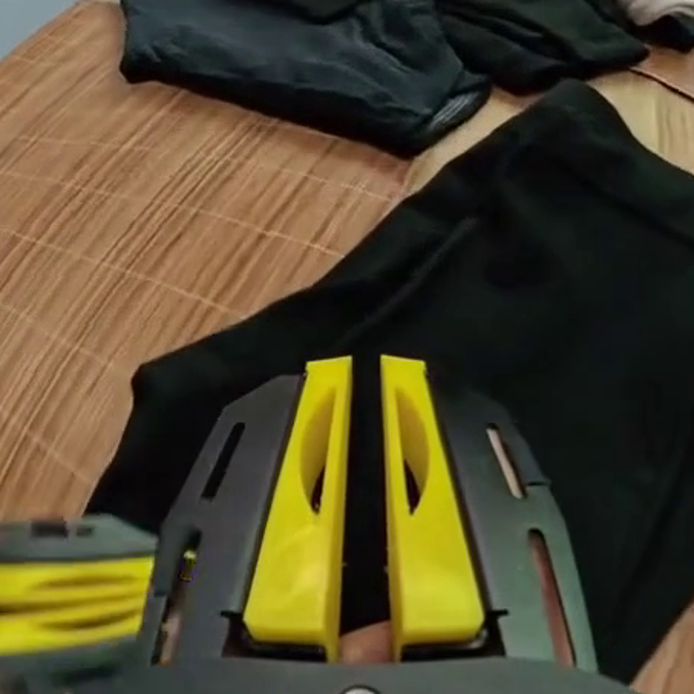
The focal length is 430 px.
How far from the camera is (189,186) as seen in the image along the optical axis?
34.3 cm

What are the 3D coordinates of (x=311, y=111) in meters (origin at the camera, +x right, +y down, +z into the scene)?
(-0.033, -0.208, 0.350)

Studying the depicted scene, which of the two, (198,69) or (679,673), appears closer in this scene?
(679,673)

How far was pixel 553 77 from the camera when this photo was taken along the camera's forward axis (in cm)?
35.8

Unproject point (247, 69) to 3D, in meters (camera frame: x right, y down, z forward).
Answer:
(-0.098, -0.267, 0.364)

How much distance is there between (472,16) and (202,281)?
395 mm

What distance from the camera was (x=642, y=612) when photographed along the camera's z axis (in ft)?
0.52

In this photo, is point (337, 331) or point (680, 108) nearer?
point (337, 331)

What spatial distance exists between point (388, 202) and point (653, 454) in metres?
0.24

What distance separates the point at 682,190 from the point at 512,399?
198mm

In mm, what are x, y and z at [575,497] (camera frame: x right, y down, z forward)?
(114, 73, 186)

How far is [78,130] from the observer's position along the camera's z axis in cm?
42.2

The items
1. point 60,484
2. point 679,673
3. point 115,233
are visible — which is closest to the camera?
point 679,673

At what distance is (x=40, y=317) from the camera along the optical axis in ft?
0.97

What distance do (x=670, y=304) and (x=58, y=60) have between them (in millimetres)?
888

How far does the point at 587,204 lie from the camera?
24.5 cm

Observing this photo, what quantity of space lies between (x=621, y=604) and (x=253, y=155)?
411 millimetres

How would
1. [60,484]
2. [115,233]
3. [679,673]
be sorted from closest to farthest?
[679,673] < [60,484] < [115,233]

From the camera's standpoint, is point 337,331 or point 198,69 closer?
point 337,331

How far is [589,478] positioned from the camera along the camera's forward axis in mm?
189

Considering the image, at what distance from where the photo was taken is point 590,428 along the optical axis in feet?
0.66

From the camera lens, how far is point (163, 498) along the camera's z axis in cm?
20.1

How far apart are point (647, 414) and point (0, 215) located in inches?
23.57
